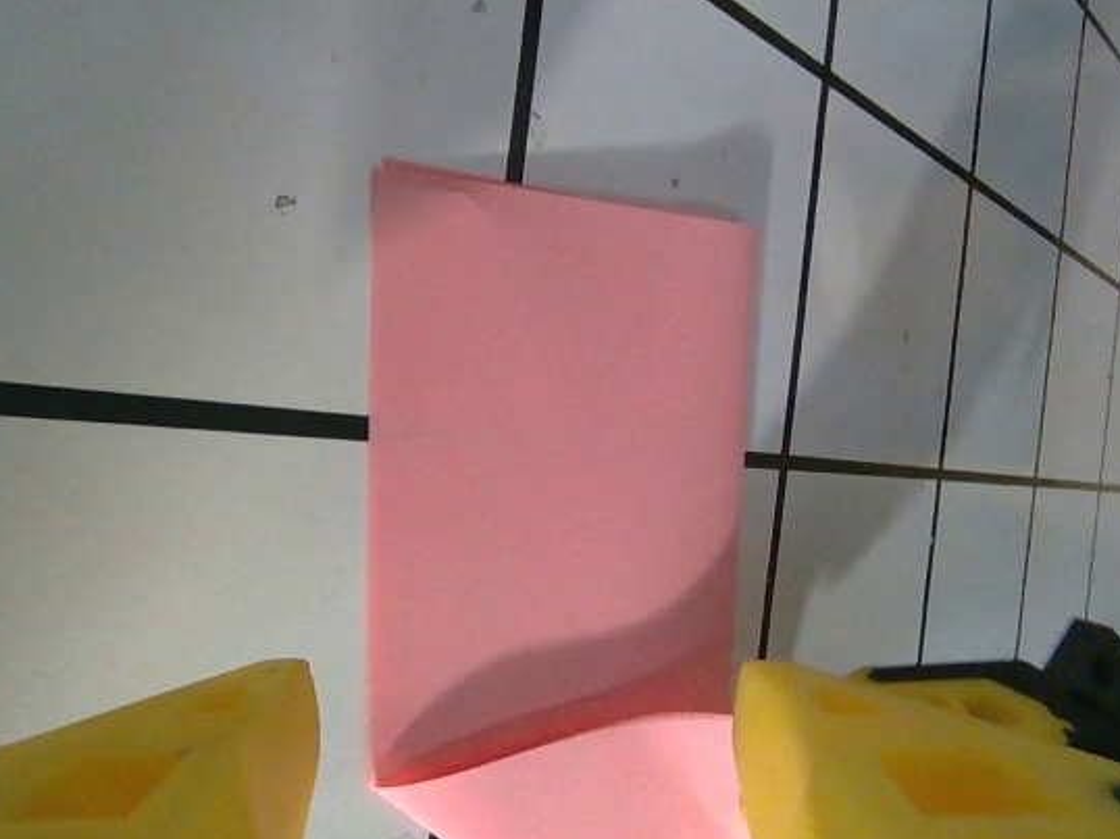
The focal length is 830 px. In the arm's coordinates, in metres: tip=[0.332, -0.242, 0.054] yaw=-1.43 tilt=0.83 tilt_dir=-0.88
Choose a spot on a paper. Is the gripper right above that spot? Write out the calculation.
Paper: pixel (556, 461)
Going straight down, the gripper lands at: (325, 610)
Offset right in the image: about 0.048 m
Offset up in the image: about 0.018 m
Image right, in the arm's axes = (cos(yaw), sin(yaw)) = (cos(-1.43), sin(-1.43)) = (0.140, -0.990)
Image up, in the arm's axes = (-sin(yaw), cos(yaw)) = (0.990, 0.140)
Move = offset right * image right + offset up * image up = 0.048 * (0.140, -0.990) + 0.018 * (0.990, 0.140) = (0.025, -0.045) m
New position = tip + move = (0.332, -0.242) + (0.025, -0.045) = (0.357, -0.287) m
Distance to move = sqrt(0.025^2 + (-0.045)^2) = 0.051 m
Lined up (within 0.02 m)? 0.051 >= 0.02, so no
